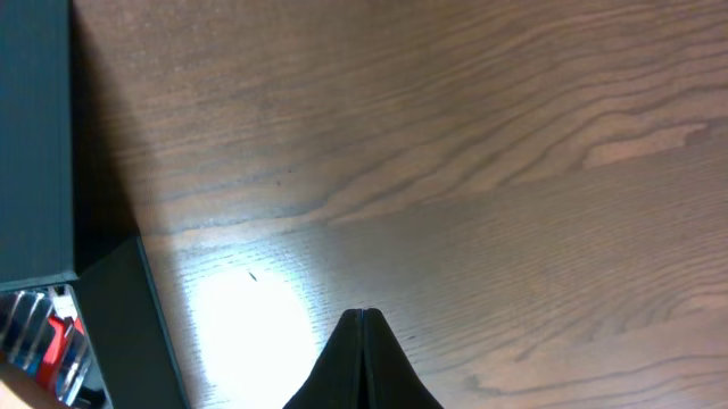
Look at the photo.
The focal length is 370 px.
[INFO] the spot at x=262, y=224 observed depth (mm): 287
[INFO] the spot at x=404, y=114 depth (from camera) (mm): 283
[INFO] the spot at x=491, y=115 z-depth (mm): 294
